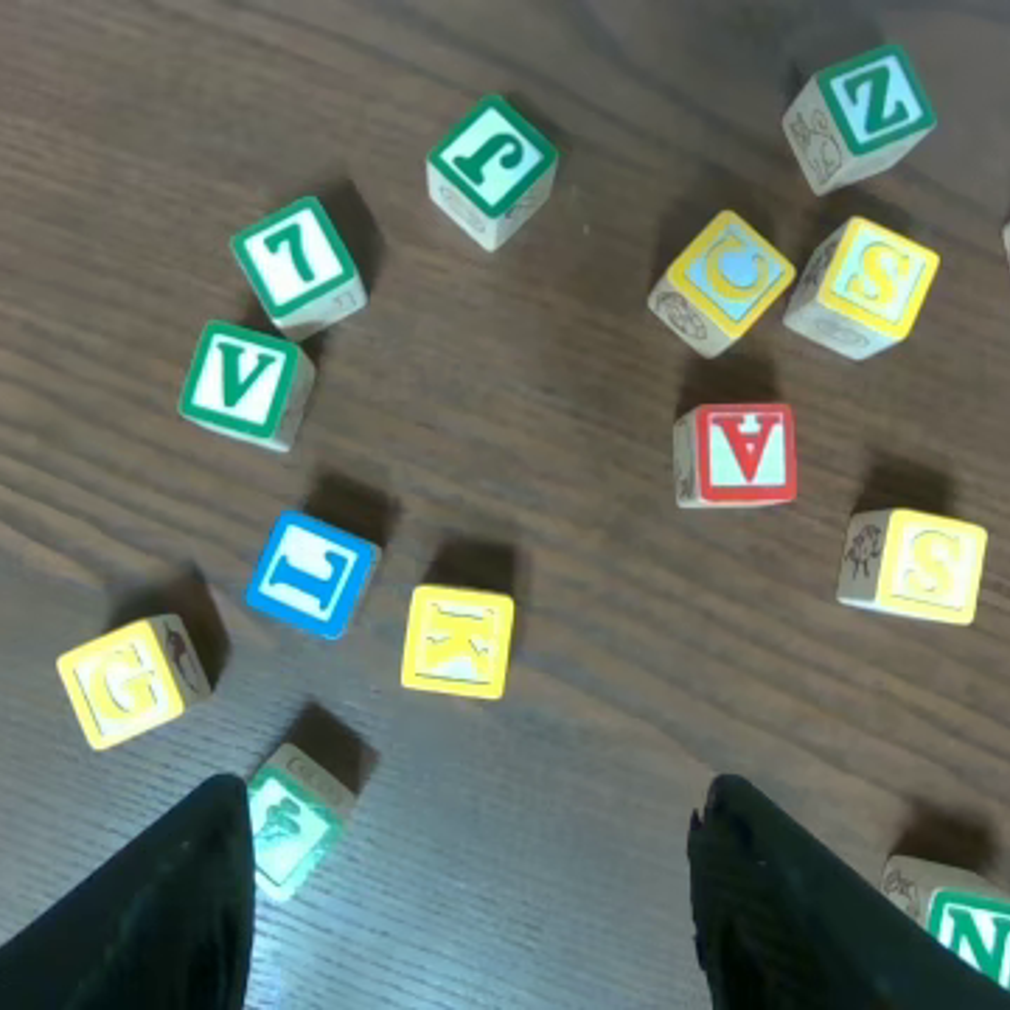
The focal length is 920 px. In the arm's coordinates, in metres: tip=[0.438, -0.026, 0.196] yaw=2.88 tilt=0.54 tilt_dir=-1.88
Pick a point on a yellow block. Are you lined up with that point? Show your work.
Yellow block: pixel (455, 641)
Spot straight below the gripper: (445, 674)
Gap right in the image ≈ 0.003 m
Gap up in the image ≈ 0.010 m
Image right, in the arm's axes = (cos(yaw), sin(yaw)) = (cos(2.88), sin(2.88)) = (-0.966, 0.259)
Image up, in the arm's axes = (-sin(yaw), cos(yaw)) = (-0.259, -0.966)
Move = gap right × image right + gap up × image up = 0.003 × (-0.966, 0.259) + 0.010 × (-0.259, -0.966) = (-0.005, -0.009) m
Target = tip + move = (0.438, -0.026) + (-0.005, -0.009) = (0.433, -0.035) m
Length of the move = √((-0.005)² + (-0.009)²) = 0.010 m
Lined up (within 0.02 m)? 0.010 < 0.02, so yes
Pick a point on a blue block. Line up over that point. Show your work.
Blue block: pixel (312, 573)
Spot straight below the gripper: (445, 674)
Gap right in the image ≈ -0.039 m
Gap up in the image ≈ 0.029 m
Image right, in the arm's axes = (cos(yaw), sin(yaw)) = (cos(2.88), sin(2.88)) = (-0.966, 0.259)
Image up, in the arm's axes = (-sin(yaw), cos(yaw)) = (-0.259, -0.966)
Move = gap right × image right + gap up × image up = -0.039 × (-0.966, 0.259) + 0.029 × (-0.259, -0.966) = (0.030, -0.038) m
Target = tip + move = (0.438, -0.026) + (0.030, -0.038) = (0.468, -0.064) m
Length of the move = √(0.030² + (-0.038)²) = 0.048 m
Lined up to begin with (within 0.02 m)? 0.048 ≥ 0.02, so no
